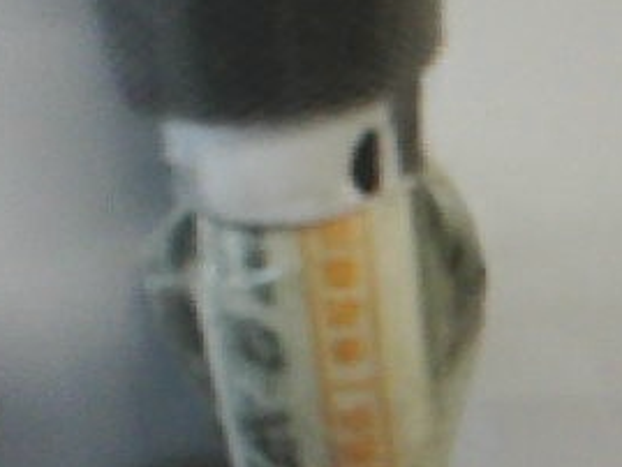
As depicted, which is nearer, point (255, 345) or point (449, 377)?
point (255, 345)

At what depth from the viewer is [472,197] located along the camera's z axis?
0.107 m

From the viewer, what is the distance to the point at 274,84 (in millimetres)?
84

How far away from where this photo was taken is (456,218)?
0.108 m

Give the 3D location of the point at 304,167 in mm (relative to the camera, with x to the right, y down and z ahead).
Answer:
(0, -5, 84)

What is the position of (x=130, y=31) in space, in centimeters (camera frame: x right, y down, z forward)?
(-1.4, -1.6, 9.3)

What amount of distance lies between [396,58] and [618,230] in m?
0.036

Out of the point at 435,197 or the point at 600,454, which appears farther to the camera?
the point at 600,454

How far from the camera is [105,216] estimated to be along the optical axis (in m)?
0.107

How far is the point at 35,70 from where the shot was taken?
0.099 meters

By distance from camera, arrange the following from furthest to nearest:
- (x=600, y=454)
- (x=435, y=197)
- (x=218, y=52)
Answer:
(x=600, y=454), (x=435, y=197), (x=218, y=52)

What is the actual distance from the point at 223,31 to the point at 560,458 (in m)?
0.066

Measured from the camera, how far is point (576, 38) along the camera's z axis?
0.333 ft

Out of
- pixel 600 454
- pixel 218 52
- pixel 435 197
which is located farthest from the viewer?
pixel 600 454

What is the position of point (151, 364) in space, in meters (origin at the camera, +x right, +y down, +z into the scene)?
(-0.016, 0.013, 0.115)

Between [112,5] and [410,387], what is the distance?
3.9cm

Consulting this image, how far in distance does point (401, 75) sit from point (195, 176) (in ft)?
0.057

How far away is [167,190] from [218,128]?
0.022 meters

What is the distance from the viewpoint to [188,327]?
10.2 centimetres

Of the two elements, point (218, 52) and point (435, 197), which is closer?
point (218, 52)

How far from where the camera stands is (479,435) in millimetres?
121

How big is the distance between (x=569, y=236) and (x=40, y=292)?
51 millimetres

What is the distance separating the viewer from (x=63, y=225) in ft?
0.350
